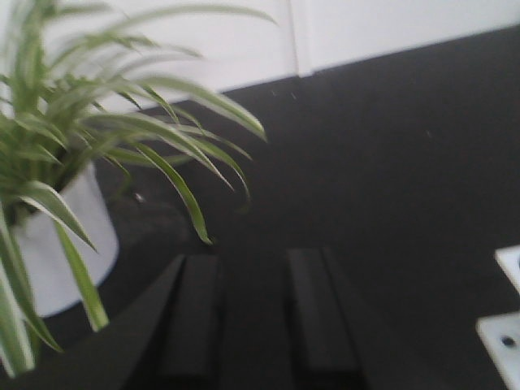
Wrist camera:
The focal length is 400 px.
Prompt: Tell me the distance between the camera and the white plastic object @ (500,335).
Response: About 313 millimetres

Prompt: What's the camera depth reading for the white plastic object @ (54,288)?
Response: About 382 millimetres

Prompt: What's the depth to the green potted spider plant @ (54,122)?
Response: About 338 millimetres

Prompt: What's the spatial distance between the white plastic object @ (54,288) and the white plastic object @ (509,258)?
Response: About 378 millimetres

